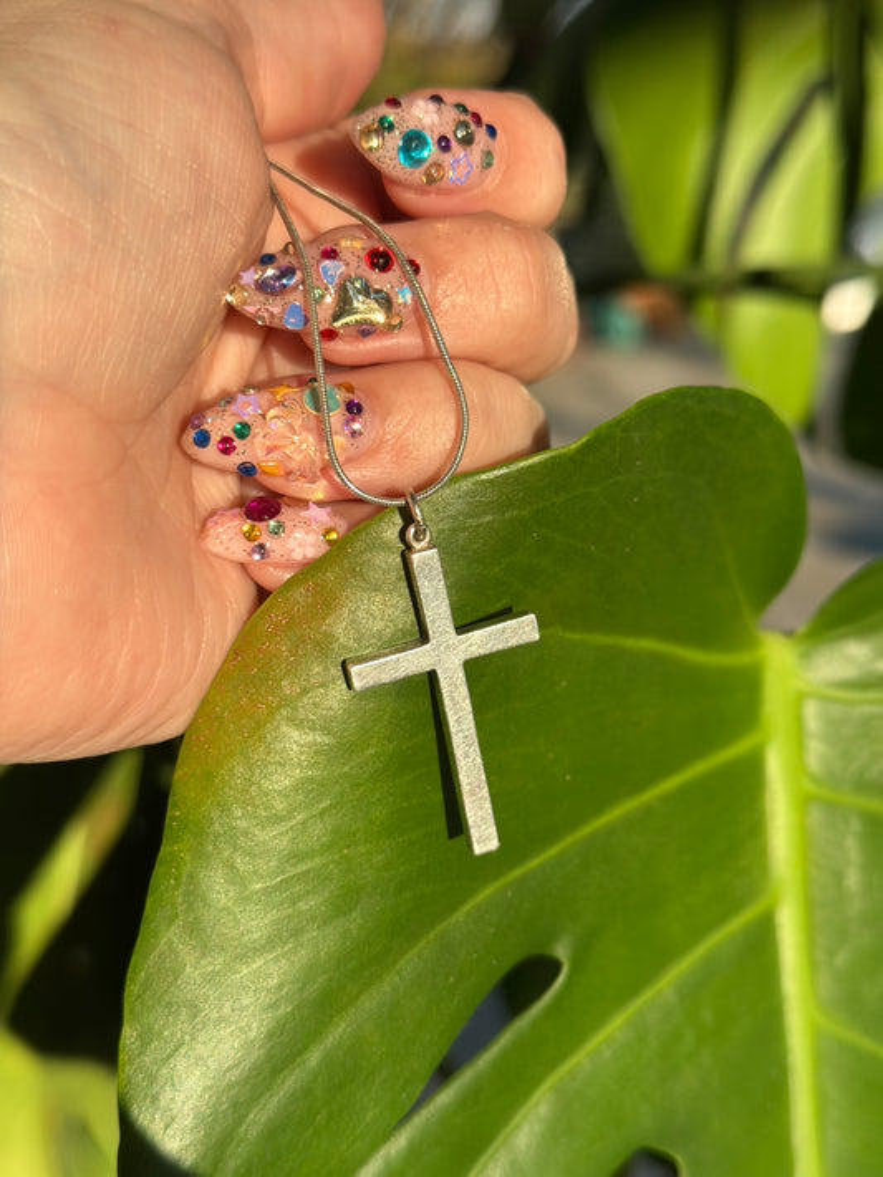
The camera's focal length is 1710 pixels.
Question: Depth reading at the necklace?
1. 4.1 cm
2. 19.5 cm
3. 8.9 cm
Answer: 2

